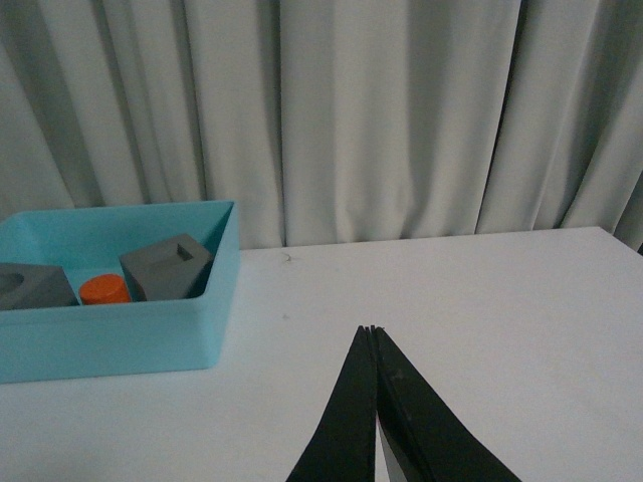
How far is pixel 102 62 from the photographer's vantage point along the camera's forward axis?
1.630 feet

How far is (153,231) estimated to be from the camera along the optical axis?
589mm

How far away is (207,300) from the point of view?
388 millimetres

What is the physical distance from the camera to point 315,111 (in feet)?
1.73

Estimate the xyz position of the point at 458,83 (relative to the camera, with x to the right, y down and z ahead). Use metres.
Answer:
(0.183, -0.218, 0.535)

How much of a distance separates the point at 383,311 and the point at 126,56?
1.476 feet

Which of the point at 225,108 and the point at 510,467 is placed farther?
the point at 225,108

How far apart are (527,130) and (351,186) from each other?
268 millimetres

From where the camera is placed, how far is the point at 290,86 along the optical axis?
510 mm

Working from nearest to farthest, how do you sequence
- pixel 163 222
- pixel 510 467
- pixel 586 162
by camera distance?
pixel 510 467 < pixel 163 222 < pixel 586 162

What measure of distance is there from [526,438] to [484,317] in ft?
0.54

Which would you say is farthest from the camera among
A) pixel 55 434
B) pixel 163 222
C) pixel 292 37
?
pixel 163 222

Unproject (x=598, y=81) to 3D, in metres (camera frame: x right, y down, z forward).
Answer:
(0.399, -0.237, 0.572)

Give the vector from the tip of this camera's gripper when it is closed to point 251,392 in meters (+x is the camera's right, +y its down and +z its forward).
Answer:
(-0.080, 0.128, 0.310)

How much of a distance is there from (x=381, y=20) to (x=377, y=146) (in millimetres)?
162

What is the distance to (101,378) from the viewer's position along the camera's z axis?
16.89 inches

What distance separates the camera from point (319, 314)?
1.676 ft

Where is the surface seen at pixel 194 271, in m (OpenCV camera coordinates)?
(-0.149, 0.030, 0.467)

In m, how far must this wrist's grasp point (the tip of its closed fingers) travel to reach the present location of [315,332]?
0.39

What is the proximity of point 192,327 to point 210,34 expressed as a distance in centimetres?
34.3

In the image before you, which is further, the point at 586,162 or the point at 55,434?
the point at 586,162

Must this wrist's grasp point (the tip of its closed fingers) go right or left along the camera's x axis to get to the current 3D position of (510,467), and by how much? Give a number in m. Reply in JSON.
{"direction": "right", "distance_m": 0.153}

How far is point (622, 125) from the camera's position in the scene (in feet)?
1.88

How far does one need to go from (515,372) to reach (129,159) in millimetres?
565

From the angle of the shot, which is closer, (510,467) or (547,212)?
(510,467)

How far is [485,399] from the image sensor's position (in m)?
0.40

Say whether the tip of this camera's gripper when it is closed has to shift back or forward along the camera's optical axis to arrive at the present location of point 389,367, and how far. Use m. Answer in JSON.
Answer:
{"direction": "back", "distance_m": 0.019}
